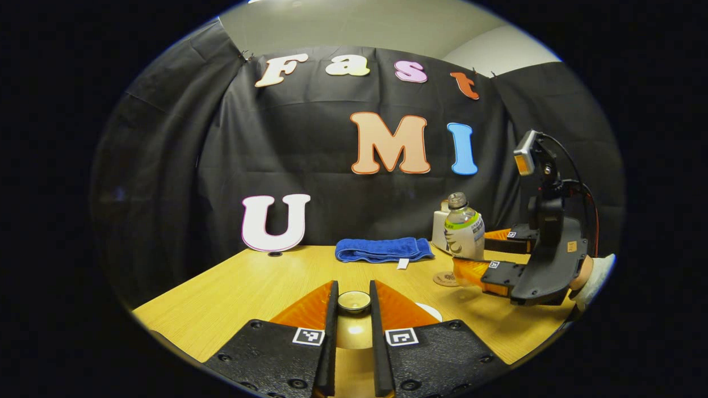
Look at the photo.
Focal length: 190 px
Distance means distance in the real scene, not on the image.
The spot at pixel x=443, y=158 and the spot at pixel x=315, y=231 sit about 751 mm from each other.
The spot at pixel x=217, y=109 appears at a camera distance of 639 mm.
Seen from the camera, the spot at pixel x=315, y=231 lies at a depth of 831 mm.
The spot at pixel x=393, y=317 lies at roughly 89 mm from the camera.
The range from the camera to the spot at pixel x=443, y=158 is 814 mm.
The z-distance from the camera to the spot at pixel x=437, y=121 is 799 mm.
The distance between the lens and the spot at pixel x=379, y=210 is 828 mm.
In this image, the depth of the spot at pixel x=356, y=265 is roughly 546 mm.
